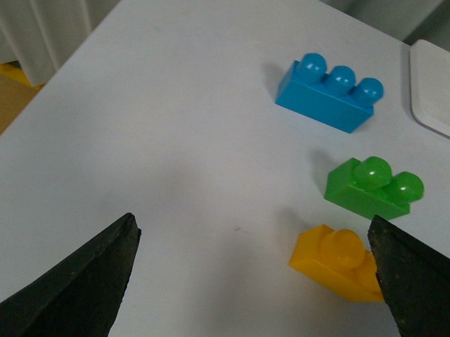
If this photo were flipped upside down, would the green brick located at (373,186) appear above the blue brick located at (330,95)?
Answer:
yes
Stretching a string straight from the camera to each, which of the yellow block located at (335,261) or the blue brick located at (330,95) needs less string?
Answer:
the yellow block
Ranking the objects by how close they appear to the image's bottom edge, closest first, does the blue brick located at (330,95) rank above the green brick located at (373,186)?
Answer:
no
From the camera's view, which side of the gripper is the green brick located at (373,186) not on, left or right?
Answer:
left
